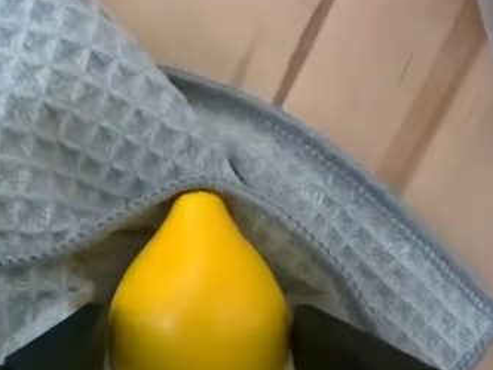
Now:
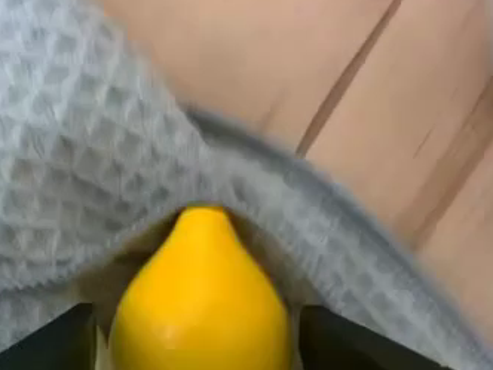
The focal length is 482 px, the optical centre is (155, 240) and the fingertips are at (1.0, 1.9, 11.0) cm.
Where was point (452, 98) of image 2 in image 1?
[431, 17]
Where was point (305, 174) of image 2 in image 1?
[295, 132]
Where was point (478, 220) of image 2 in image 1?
[468, 140]
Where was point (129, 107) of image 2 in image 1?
[112, 71]
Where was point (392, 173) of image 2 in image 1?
[377, 104]
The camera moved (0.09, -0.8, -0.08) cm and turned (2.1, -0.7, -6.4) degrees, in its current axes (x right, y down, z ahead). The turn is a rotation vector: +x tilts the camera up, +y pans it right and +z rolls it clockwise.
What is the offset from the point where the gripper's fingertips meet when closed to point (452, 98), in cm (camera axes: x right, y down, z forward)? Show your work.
Same point in image 1: (431, 17)
Lens distortion: small
Corrected for the turn = (431, 17) rotated by (-2.1, 0.7, 6.4) degrees = (457, 69)
Disparity in y = 69 − 98 = -29 px
Pixels from centre = 69 − 240 = -171 px
Depth = (focal length × move down − pixels from centre × move ahead) / disparity = (482 × (-0.8) − (-171) × (-0.08)) / (-29) = (-385.6 − 13.68) / (-29) = -399.28 / (-29) = 13.8 cm
Right of the camera = (x − centre x) × depth / focal length = (452 − 155) × 13.8 / 482 = 8.5 cm
Down from the camera = (y − centre y) × depth / focal length = (98 − 240) × 13.8 / 482 = -4.1 cm
From the fingertips = (right, down, depth) − fingertips = (8.5, -4.1, 13.8) − (1.0, 1.9, 11.0) = (7.5, -6.0, 2.8) cm
Between the fingers? no
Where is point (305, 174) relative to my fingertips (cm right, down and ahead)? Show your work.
Same point in image 1: (295, 132)
Lens distortion: small
Corrected for the turn = (295, 132) rotated by (-2.1, 0.7, 6.4) degrees = (311, 167)
Disparity in y = 167 − 174 = -7 px, too small to triangulate
Estimated depth ≈ 12.6 cm
Right of the camera = (x − centre x) × depth / focal length = (305 − 155) × 12.6 / 482 = 3.9 cm
Down from the camera = (y − centre y) × depth / focal length = (174 − 240) × 12.6 / 482 = -1.7 cm
From the fingertips = (right, down, depth) − fingertips = (3.9, -1.7, 12.6) − (1.0, 1.9, 11.0) = (2.9, -3.6, 1.6) cm
Between the fingers? no
